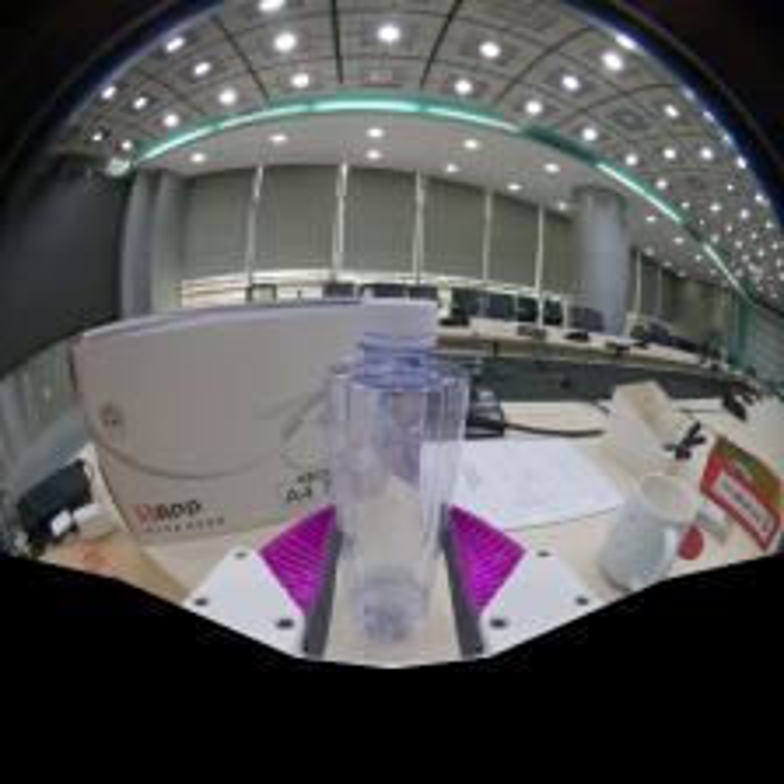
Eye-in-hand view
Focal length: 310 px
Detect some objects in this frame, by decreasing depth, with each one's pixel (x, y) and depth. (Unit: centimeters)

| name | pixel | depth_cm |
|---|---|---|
| black office chair | [554, 313] | 534.8 |
| black office chair | [526, 309] | 528.6 |
| black office chair | [498, 306] | 509.4 |
| black office chair | [463, 302] | 492.7 |
| black office chair | [264, 292] | 411.7 |
| black office chair | [582, 316] | 307.6 |
| white paper sheet | [509, 484] | 37.7 |
| beige open box | [638, 432] | 37.0 |
| white cardboard box | [204, 421] | 21.3 |

